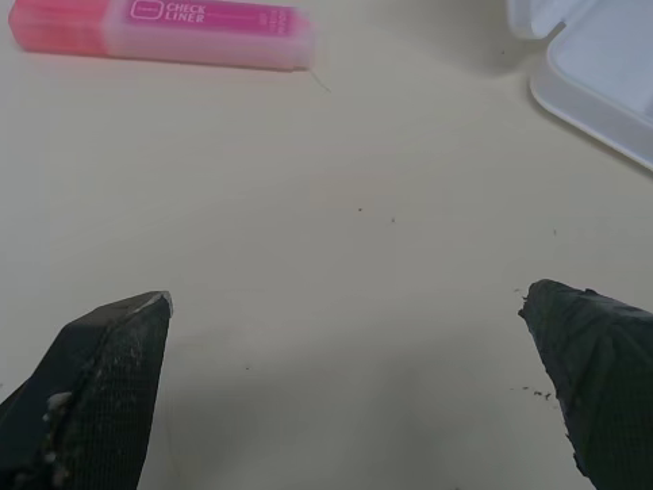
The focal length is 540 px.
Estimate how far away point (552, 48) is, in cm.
18.6
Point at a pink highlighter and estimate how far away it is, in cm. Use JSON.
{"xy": [68, 19], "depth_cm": 18.1}
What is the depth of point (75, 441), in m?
0.062
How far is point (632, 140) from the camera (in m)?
0.192
